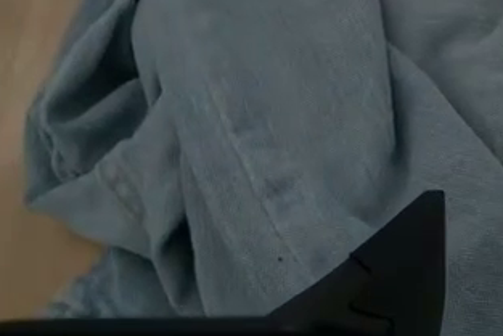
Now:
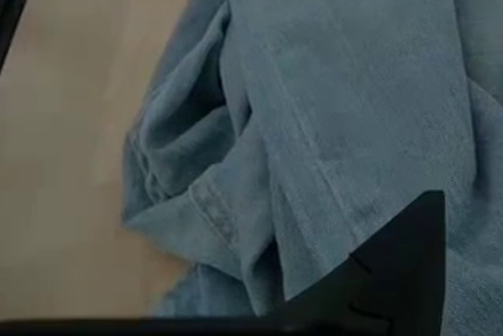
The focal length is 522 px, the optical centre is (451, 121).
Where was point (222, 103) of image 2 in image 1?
[135, 74]
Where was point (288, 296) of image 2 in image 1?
[199, 278]
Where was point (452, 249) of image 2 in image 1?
[365, 223]
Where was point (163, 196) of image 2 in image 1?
[71, 175]
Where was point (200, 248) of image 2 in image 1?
[109, 229]
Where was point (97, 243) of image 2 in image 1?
[4, 227]
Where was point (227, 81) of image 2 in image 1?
[139, 50]
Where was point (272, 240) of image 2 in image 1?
[182, 218]
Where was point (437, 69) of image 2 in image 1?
[355, 35]
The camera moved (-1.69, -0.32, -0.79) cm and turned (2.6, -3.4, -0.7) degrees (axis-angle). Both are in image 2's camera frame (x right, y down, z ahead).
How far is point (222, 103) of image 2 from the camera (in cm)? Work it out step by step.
Same point in image 1: (135, 74)
Lens distortion: small
Without the rotation = (135, 74) rotated by (-2.6, 3.4, 0.7) degrees = (177, 95)
Disparity in x = 177 − 222 = -45 px
Pixels from centre = 177 − 451 = -274 px
Depth = (focal length × move right − pixels from centre × move ahead) / disparity = (522 × (-1.69) − (-274) × (-0.79)) / (-45) = (-882.18 − 216.46) / (-45) = -1098.64 / (-45) = 24.4 cm
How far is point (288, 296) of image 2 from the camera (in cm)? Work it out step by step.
Same point in image 1: (199, 278)
Lens distortion: small
Without the rotation = (199, 278) rotated by (-2.6, 3.4, 0.7) degrees = (231, 297)
Disparity in x = 231 − 288 = -57 px
Pixels from centre = 231 − 451 = -220 px
Depth = (focal length × move right − pixels from centre × move ahead) / disparity = (522 × (-1.69) − (-220) × (-0.79)) / (-57) = (-882.18 − 173.8) / (-57) = -1055.98 / (-57) = 18.5 cm
